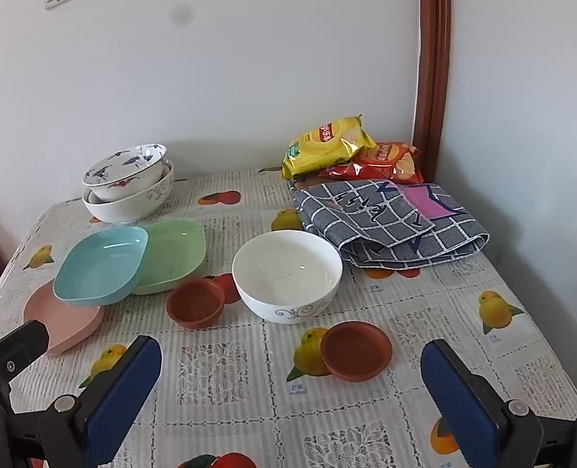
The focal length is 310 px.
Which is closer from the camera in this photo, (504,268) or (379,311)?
(379,311)

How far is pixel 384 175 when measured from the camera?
1.802 feet

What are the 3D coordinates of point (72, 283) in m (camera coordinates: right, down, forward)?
(-0.305, 0.065, 0.351)

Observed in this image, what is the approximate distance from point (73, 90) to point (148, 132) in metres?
0.222

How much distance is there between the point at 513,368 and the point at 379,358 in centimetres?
17.5

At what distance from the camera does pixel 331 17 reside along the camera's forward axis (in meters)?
0.536

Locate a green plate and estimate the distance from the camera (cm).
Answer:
(174, 252), 45.4 cm

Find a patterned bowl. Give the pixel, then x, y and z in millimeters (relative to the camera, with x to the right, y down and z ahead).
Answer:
[125,164], at (-356, -156, 593)

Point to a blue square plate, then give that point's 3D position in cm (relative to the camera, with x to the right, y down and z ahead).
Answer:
(100, 264), at (-27.9, 4.1, 39.4)

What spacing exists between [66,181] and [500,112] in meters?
0.981

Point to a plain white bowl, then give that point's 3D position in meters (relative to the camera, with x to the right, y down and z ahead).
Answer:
(287, 273), at (-0.002, 0.050, 0.383)

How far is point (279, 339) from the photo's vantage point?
1.083ft

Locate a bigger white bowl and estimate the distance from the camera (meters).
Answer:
(130, 205), 0.482 meters

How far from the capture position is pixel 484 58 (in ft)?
1.479

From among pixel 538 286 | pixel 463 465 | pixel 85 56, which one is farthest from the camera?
pixel 85 56

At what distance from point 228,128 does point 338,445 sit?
621mm

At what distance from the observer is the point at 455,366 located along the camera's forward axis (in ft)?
0.276

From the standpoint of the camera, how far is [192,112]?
609 millimetres

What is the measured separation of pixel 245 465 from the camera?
0.707 feet

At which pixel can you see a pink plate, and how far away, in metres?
[63, 319], 0.343 metres

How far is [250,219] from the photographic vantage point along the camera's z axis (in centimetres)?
51.8

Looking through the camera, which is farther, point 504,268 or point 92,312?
point 504,268

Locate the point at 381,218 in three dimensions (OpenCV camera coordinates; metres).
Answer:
(0.143, -0.025, 0.460)
